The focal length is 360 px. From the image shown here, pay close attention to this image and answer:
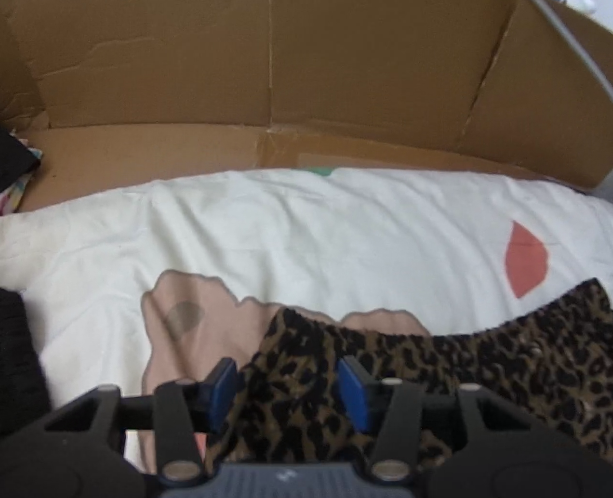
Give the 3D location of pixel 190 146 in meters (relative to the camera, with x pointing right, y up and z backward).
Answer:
(-0.117, 0.107, -0.345)

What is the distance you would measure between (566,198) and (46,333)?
498 millimetres

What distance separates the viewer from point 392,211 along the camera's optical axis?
0.292m

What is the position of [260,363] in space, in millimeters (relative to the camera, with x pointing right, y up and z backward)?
(-26, -65, -196)

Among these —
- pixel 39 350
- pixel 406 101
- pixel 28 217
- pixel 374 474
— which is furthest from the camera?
pixel 406 101

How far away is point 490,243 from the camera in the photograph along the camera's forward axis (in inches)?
11.24

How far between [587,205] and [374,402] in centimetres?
37.4

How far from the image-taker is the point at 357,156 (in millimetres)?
347

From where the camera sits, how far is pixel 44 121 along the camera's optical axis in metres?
0.350

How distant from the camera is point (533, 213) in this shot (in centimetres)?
30.6

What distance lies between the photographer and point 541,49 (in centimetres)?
23.4

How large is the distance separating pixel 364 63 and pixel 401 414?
0.304m

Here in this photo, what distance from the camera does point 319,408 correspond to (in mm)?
184

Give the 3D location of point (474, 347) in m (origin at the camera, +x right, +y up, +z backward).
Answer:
(0.116, -0.065, -0.220)

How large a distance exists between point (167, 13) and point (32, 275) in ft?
0.848

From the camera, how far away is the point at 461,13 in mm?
235

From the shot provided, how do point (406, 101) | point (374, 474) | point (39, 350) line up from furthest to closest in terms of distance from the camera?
point (406, 101) → point (39, 350) → point (374, 474)

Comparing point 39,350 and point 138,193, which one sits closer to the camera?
point 39,350

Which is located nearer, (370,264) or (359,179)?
(370,264)

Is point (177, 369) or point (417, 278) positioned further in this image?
point (417, 278)

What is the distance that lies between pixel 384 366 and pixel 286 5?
29.1 cm

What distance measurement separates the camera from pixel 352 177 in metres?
0.310

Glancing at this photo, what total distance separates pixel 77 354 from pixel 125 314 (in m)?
0.046
